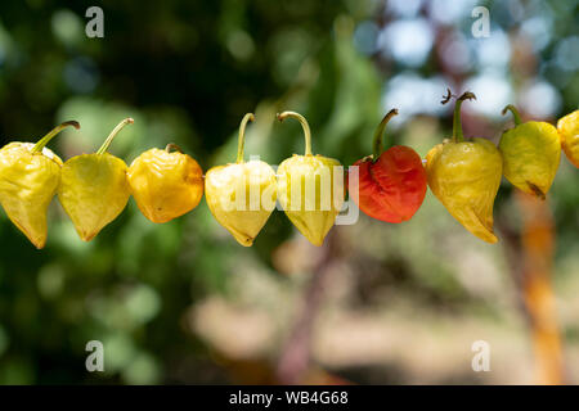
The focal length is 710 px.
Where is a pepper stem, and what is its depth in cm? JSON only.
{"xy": [380, 132], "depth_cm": 31.3}
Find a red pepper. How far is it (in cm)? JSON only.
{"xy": [390, 180], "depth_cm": 32.0}
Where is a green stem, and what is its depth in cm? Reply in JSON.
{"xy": [242, 136], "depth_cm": 31.3}
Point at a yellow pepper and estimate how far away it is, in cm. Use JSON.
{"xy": [466, 177], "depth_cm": 30.7}
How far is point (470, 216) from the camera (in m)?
0.312
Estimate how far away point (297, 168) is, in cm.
31.2
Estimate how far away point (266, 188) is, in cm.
31.5
